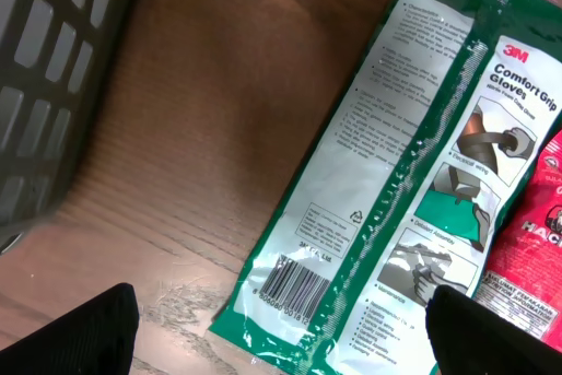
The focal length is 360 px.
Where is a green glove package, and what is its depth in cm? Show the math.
Position in the image: (480, 58)
Endpoints: (321, 133), (498, 227)
Span in the image = √((498 - 321)² + (227 - 133)²) = 200 px
Physical span ≈ 12.8 cm
Depth = focal length · physical span / span in the image = 360 · 12.8 / 200 = 23.0 cm
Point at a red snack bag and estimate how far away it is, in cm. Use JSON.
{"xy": [553, 288], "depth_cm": 21.0}
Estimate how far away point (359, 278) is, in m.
0.225
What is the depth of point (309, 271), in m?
0.225
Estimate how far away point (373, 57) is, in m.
0.235
